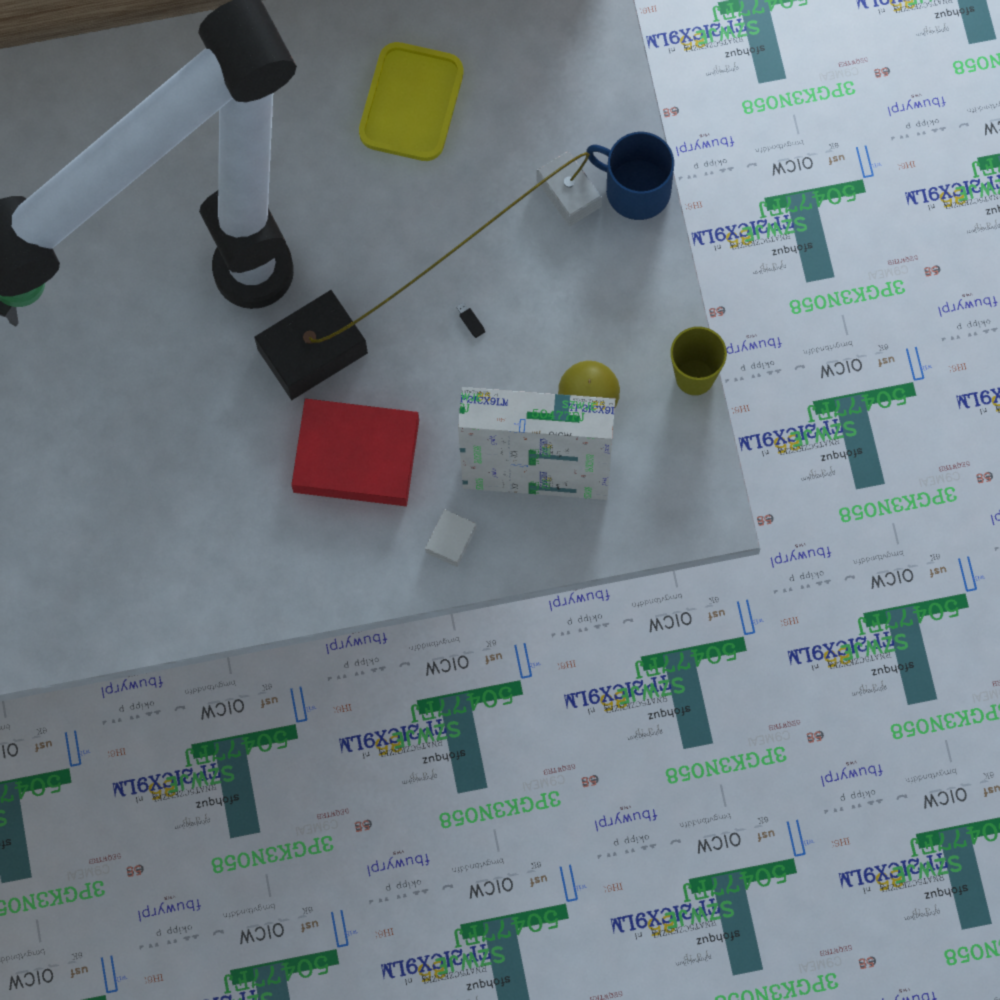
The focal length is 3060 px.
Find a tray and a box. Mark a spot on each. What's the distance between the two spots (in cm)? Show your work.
Tray: pixel (411, 101), depth ≈ 432.5 cm
Box: pixel (355, 452), depth ≈ 414.4 cm
Gap across the image ≈ 50.4 cm
Depth gap = 432.5 − 414.4 = 18.1 cm
Total distance = √(gap across the image² + depth gap²) = √(50.4² + 18.1²) = 53.6 cm
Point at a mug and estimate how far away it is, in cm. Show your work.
Location: (637, 174)
Edge pixels: (624, 136), (649, 217)
Size in the image = √((649 − 624)² + (217 − 136)²) = 85 px
True size ≈ 11.8 cm
Depth = focal length × true size / size in the image = 3060 × 11.8 / 85 = 424.8 cm
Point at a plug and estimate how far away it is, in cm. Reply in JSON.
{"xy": [470, 320], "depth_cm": 422.7}
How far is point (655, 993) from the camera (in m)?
4.856
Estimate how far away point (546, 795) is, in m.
4.947
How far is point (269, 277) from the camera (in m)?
4.219
